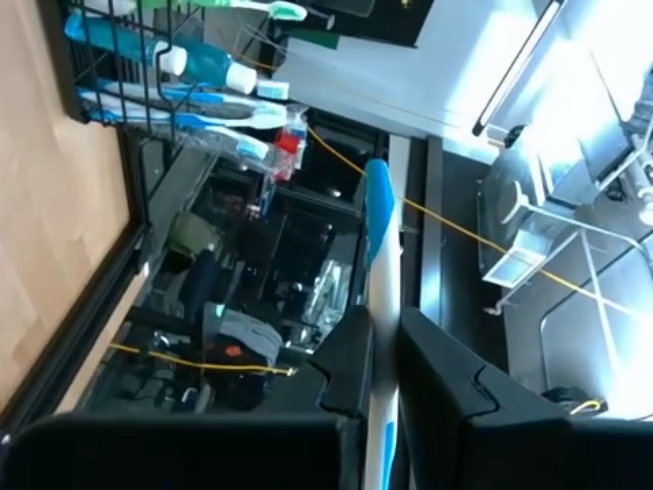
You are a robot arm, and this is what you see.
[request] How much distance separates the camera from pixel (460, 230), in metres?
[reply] 4.498 m.
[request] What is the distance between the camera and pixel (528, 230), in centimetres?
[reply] 362.8 cm.
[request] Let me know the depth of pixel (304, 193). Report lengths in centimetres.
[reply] 447.2 cm.
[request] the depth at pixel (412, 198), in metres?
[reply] 4.841 m.
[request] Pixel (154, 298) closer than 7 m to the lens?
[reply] Yes.
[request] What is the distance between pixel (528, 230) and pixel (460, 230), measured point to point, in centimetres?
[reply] 92.4 cm.
